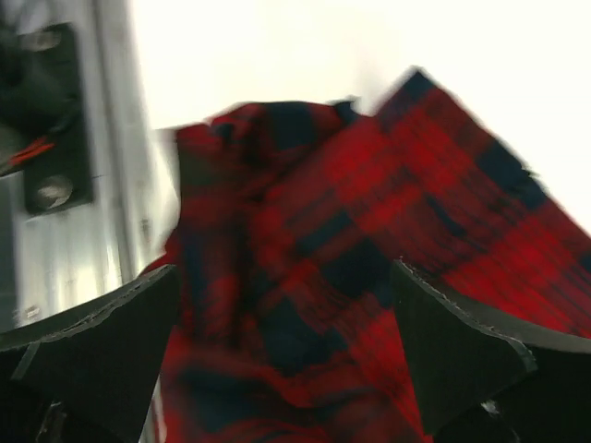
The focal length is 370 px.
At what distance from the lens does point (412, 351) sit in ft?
0.406

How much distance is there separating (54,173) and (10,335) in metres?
0.308

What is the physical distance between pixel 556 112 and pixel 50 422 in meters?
0.362

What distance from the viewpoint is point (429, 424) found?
0.108 metres

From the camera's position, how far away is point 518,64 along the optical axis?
305 millimetres

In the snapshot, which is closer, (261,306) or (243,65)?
(261,306)

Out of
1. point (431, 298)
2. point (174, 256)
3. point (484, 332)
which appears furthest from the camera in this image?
point (174, 256)

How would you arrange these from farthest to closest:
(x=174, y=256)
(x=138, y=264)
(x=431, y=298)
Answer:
(x=138, y=264), (x=174, y=256), (x=431, y=298)

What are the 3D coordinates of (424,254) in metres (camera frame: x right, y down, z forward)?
(0.082, 0.019, 0.235)

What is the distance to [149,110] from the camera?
34.2 cm

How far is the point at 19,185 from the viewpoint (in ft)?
1.098

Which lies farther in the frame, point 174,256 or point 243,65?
point 243,65

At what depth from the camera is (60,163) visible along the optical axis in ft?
1.094

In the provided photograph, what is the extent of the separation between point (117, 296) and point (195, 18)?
34.6cm

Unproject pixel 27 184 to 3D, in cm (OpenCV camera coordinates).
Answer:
(-24.9, -3.7, 33.3)

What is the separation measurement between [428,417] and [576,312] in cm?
16.5

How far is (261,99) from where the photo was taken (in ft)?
1.082

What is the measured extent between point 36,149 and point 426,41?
0.372 metres

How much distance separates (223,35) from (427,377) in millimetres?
353

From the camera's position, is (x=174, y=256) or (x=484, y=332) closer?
(x=484, y=332)

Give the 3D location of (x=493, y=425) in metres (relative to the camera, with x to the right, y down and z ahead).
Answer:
(0.040, 0.041, 0.073)

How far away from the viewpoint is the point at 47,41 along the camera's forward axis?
14.62 inches

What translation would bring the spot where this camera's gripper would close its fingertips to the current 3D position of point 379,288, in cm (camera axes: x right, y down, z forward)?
(5.9, 2.3, 8.9)

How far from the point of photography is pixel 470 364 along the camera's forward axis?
8.2cm

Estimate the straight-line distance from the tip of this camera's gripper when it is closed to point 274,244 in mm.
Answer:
108

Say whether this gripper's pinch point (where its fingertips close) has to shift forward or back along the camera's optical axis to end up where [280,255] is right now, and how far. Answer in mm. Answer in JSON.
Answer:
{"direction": "forward", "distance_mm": 105}

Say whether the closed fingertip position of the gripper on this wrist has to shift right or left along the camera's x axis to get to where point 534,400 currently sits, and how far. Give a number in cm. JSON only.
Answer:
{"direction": "right", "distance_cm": 4.5}
